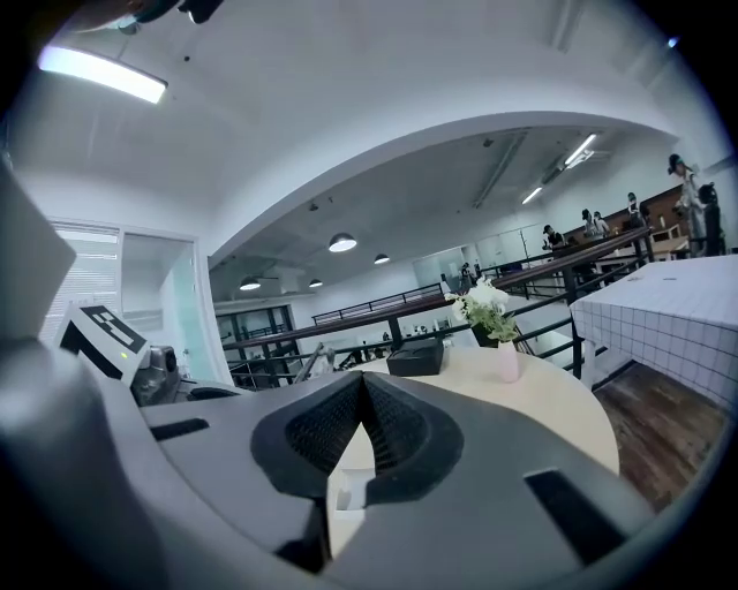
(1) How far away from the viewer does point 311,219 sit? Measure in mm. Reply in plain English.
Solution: From where the picture was taken, point 311,219 is about 3497 millimetres away.
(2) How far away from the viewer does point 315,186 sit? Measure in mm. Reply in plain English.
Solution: From where the picture was taken, point 315,186 is about 1136 millimetres away.
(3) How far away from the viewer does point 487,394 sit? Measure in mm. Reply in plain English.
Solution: From where the picture was taken, point 487,394 is about 380 millimetres away.
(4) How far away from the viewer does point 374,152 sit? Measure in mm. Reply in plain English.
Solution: From where the picture was taken, point 374,152 is about 963 millimetres away.
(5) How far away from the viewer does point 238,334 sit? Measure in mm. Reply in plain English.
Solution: From where the picture was taken, point 238,334 is about 4331 millimetres away.
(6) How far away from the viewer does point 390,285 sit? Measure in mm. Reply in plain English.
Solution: From where the picture was taken, point 390,285 is about 5539 millimetres away.
